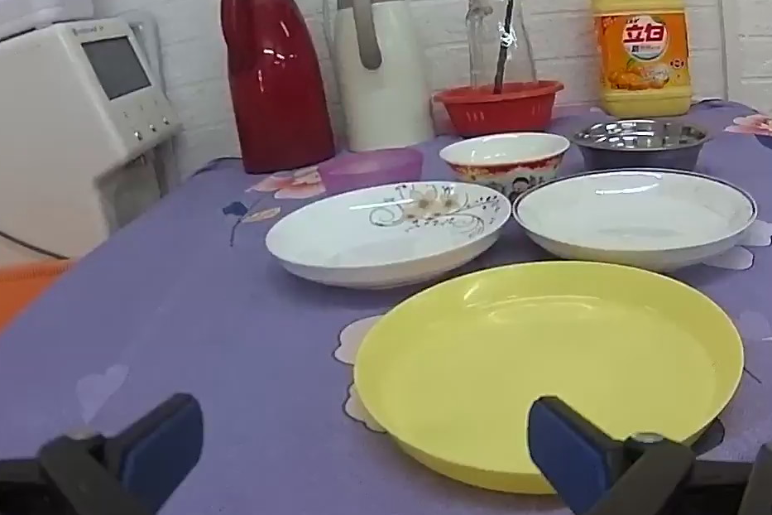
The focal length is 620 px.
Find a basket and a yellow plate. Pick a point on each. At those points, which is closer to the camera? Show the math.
Basket: pixel (525, 106), depth ≈ 77.5 cm
Yellow plate: pixel (636, 348), depth ≈ 28.4 cm
Comparison: 28.4 < 77.5
Answer: yellow plate
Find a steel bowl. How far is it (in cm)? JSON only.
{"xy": [654, 151], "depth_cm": 47.9}
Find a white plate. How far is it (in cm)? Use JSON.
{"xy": [406, 233], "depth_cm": 48.6}
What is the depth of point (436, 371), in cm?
29.9
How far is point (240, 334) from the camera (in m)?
0.37
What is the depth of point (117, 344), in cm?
37.8
